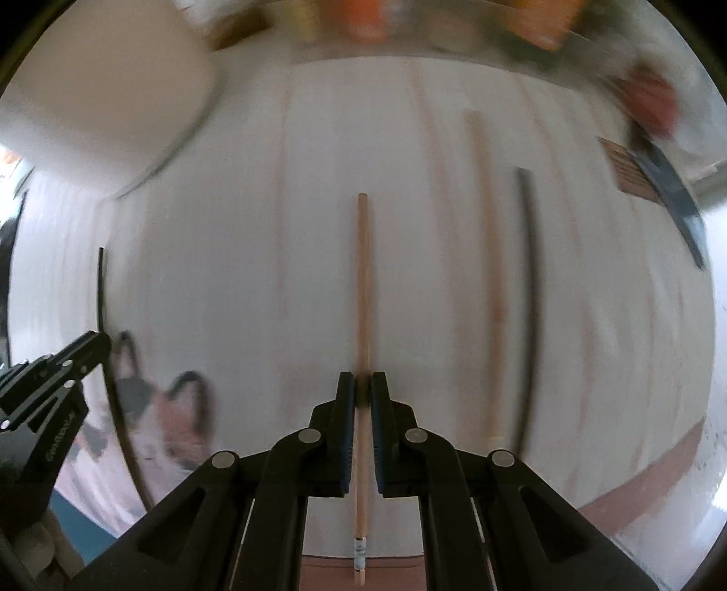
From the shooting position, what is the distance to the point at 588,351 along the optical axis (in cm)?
12.9

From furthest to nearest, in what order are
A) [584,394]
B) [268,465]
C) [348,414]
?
[584,394] > [348,414] > [268,465]

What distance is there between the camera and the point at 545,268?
133mm

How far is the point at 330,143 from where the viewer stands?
0.461ft

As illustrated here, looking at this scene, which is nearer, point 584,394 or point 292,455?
point 292,455

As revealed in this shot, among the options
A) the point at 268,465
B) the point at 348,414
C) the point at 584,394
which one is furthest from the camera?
the point at 584,394

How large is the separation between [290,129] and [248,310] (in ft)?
0.364

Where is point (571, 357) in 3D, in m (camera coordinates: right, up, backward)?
(0.122, -0.029, -0.129)

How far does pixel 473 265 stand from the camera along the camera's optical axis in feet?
0.442

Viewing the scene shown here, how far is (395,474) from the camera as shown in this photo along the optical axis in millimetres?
65

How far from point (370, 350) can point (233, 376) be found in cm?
7.5

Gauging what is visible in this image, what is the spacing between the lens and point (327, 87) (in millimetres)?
143

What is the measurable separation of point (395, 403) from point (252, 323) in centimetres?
8.5

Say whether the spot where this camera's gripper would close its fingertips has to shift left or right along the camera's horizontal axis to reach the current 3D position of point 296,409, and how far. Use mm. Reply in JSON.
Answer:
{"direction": "left", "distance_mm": 36}

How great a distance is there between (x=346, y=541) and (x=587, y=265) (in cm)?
22.7

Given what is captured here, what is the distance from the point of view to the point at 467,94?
0.140 metres

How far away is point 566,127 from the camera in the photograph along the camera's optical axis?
13.7 cm

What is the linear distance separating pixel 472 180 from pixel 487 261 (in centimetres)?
4.7

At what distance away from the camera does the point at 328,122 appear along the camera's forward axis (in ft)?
0.464

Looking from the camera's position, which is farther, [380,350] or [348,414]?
[380,350]

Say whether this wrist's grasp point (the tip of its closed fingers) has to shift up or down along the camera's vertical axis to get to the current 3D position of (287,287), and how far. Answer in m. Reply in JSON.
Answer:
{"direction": "up", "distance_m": 0.046}

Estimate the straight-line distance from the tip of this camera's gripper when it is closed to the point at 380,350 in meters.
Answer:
0.019

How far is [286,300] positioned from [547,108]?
0.234 m

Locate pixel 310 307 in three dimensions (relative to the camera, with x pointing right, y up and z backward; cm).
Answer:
(-2.7, 0.0, -14.0)

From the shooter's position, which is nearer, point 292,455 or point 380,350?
point 292,455

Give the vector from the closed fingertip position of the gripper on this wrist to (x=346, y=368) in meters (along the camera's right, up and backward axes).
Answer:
(-0.010, 0.006, -0.008)

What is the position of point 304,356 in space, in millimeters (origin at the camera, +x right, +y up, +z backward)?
(-30, -25, -138)
